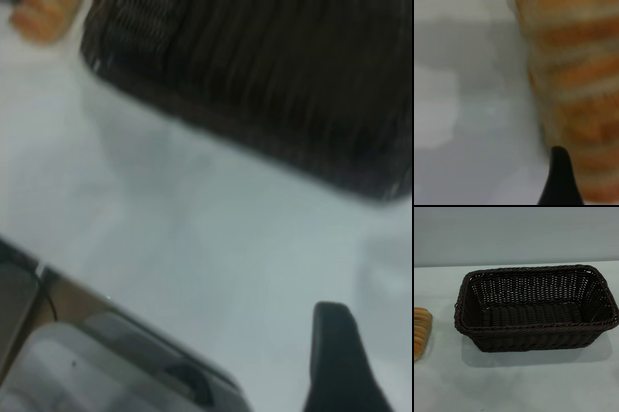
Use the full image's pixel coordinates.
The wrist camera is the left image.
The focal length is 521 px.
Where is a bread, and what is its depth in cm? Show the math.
Location: (39, 17)
Endpoints: (10, 21), (72, 21)
Size in pixels = 72 - 10 = 62 px
Real size: about 6.4 cm
Depth = focal length * real size / size in pixels = 521 * 6.4 / 62 = 53.8 cm
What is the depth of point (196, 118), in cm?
47.0
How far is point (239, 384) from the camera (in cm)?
48.8
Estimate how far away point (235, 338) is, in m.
0.493
